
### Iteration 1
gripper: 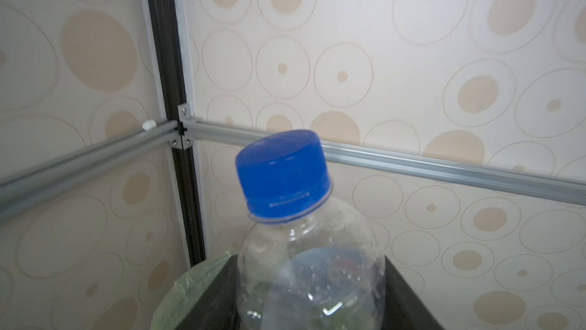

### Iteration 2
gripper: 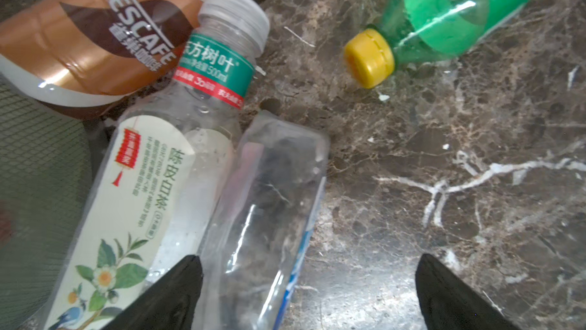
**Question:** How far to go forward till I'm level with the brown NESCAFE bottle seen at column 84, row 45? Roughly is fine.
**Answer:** About 0.07 m.


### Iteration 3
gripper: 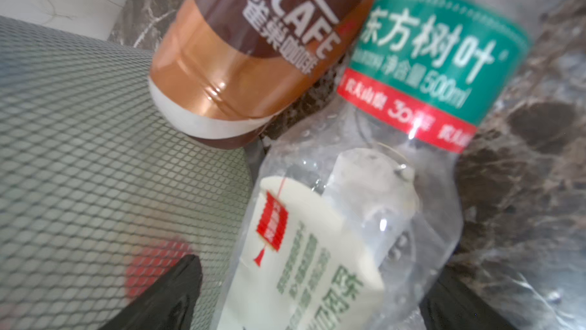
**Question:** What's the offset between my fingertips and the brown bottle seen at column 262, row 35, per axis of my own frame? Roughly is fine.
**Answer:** 0.01 m to the left, 0.09 m up, 0.01 m forward.


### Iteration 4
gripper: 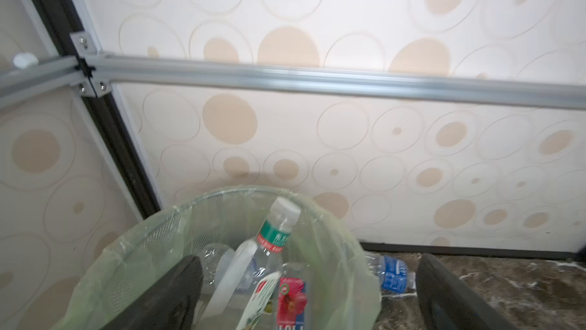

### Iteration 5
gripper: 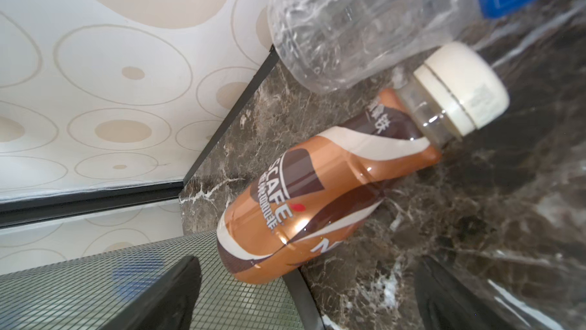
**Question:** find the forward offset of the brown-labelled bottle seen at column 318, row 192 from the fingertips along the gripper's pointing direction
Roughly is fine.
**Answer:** About 0.02 m.


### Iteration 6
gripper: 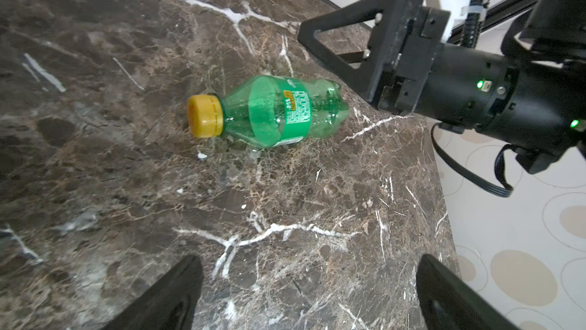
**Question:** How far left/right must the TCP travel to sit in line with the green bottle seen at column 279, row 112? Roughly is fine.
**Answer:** 0.02 m to the left.

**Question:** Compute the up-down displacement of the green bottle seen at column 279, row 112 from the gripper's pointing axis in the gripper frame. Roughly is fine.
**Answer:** 0.03 m up.

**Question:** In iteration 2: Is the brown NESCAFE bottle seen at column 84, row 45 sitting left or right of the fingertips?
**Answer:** Left.

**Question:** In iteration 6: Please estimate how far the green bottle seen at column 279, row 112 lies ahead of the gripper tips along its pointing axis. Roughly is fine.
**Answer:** About 0.10 m.

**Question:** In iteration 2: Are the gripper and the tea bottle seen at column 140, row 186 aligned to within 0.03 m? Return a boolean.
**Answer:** False

